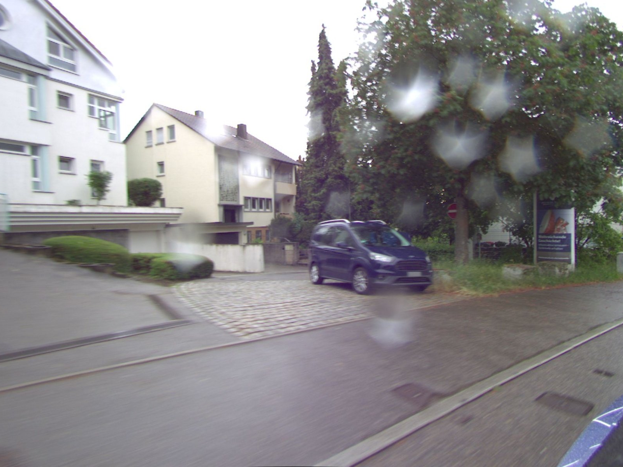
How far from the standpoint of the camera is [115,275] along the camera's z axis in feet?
27.5

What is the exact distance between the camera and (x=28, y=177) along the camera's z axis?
47.6 feet

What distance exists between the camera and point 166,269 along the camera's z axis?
33.6ft

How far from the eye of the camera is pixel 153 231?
20896 millimetres

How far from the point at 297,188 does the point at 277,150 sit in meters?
3.93

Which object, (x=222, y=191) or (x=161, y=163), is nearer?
(x=222, y=191)

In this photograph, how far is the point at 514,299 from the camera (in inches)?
317

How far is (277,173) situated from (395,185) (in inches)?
952

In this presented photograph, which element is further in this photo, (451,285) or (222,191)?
(222,191)

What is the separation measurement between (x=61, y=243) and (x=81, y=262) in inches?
42.7

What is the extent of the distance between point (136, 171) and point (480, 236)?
25.9 m

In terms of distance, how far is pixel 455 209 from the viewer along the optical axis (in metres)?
15.0

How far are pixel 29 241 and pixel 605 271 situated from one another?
17365 mm

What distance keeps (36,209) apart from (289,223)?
15149 millimetres

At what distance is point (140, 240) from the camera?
66.2ft

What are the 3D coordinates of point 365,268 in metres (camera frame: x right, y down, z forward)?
(1.19, 0.74, 8.60)

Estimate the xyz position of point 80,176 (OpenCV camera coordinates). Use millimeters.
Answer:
(-10441, -2478, 17030)

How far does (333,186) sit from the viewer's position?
26.6 m

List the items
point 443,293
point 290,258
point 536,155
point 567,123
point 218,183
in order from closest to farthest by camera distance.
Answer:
point 443,293, point 567,123, point 536,155, point 290,258, point 218,183

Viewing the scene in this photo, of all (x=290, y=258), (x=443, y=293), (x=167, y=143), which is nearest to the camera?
(x=443, y=293)

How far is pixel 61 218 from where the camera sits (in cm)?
1536

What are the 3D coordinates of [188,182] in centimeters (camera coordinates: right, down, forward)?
(-911, -362, 2808)

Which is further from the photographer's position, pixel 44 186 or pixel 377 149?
pixel 44 186
